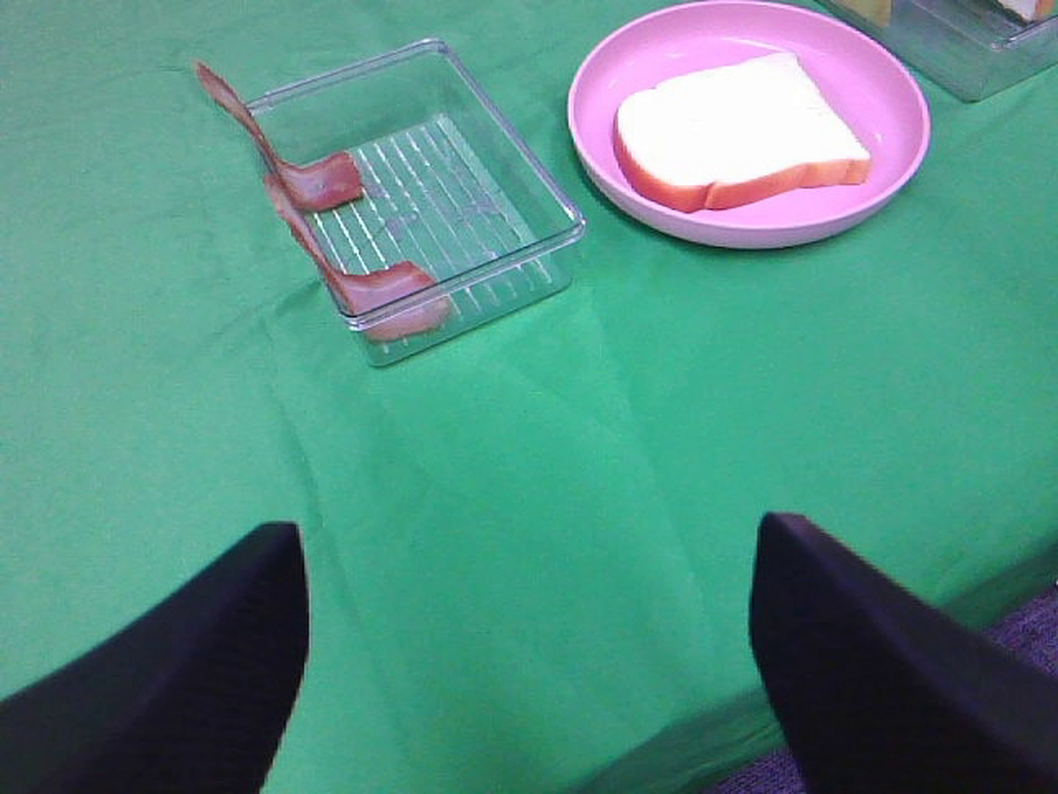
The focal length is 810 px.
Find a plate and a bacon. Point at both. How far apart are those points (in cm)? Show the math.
Plate: at (865, 83), depth ≈ 51.8 cm
Bacon: at (328, 182), depth ≈ 50.4 cm
Offset in the image plane ≈ 34.2 cm
Depth offset = 51.8 - 50.4 = 1.4 cm
Total distance = √(offset in the image plane² + depth offset²) = √(34.2² + 1.4²) = 34.2 cm
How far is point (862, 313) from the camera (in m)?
0.436
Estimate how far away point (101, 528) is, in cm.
38.3
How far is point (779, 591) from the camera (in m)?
0.109
